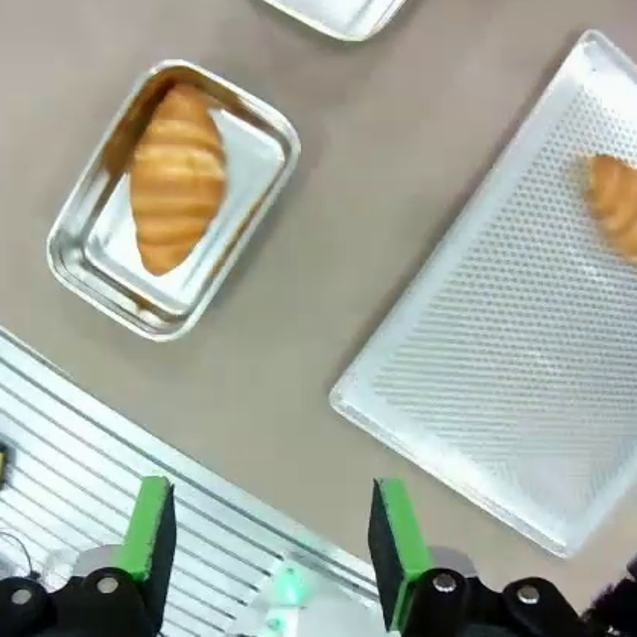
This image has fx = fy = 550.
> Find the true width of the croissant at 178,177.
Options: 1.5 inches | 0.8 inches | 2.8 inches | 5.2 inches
2.8 inches
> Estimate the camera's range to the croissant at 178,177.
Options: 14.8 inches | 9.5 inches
14.8 inches
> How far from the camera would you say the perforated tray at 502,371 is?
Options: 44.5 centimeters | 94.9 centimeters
44.5 centimeters
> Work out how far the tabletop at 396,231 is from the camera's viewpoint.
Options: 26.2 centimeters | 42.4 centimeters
42.4 centimeters
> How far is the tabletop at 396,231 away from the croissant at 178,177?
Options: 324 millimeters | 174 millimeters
174 millimeters
